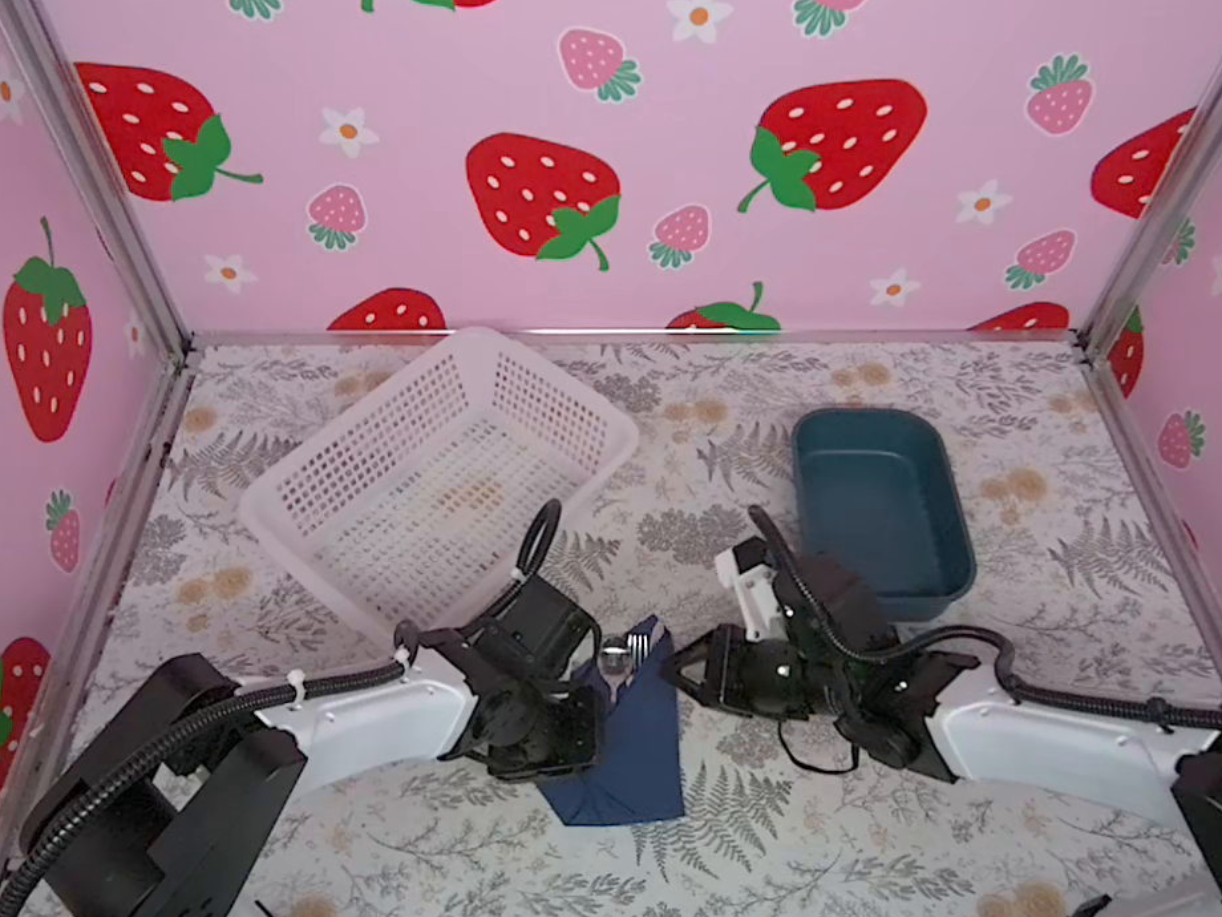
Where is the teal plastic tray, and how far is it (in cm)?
(881, 505), 110.8 cm
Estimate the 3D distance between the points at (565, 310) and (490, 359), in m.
0.18
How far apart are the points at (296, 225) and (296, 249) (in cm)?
3.2
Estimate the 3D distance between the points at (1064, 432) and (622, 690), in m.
0.63
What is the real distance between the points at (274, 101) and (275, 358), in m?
0.33
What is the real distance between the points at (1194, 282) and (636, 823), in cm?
85.4
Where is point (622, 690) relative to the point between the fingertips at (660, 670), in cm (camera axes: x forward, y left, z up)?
7.3, 3.2, -3.7
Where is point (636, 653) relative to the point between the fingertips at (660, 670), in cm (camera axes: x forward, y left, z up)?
9.5, 1.6, -0.6
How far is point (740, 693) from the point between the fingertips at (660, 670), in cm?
10.3
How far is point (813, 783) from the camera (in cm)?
87.8
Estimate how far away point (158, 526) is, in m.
1.06
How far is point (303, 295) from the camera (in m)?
1.22
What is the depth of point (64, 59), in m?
0.98
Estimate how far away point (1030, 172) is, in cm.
109.9
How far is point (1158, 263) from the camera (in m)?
1.16
